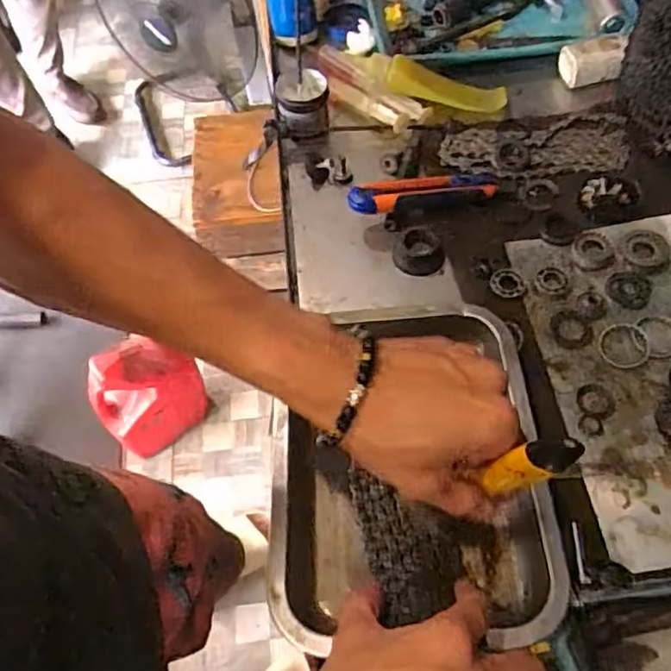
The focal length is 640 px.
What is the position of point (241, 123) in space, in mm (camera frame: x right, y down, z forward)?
(-209, -472, 1417)

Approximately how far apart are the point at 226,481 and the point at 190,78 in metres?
1.341

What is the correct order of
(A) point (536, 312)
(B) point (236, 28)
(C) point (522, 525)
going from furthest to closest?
(B) point (236, 28)
(A) point (536, 312)
(C) point (522, 525)

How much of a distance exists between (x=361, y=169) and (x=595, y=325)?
0.935 feet

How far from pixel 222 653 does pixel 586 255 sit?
1054 mm

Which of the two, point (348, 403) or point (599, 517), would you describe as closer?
point (348, 403)

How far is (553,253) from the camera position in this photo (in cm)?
58.1

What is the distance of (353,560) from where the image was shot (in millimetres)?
458

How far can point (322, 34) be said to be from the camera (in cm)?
77.1

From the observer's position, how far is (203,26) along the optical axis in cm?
186.0

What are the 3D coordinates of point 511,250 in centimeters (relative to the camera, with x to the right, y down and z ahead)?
(16.3, -7.9, 59.2)

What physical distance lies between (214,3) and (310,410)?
1.763m

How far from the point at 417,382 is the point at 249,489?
3.751 feet

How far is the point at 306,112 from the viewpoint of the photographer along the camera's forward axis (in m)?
0.666

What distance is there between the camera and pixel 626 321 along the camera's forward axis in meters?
0.535

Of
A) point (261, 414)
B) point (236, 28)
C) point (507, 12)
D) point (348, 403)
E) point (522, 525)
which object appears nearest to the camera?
point (348, 403)

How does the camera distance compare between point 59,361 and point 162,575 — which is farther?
point 59,361

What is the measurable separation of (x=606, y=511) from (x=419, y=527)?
0.140m

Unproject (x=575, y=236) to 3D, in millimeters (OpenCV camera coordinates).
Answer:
(221, -91, 585)

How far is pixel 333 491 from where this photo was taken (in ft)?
1.579

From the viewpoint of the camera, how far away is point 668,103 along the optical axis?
22.95 inches

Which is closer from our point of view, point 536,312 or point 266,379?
point 266,379

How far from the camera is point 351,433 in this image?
32.6 cm
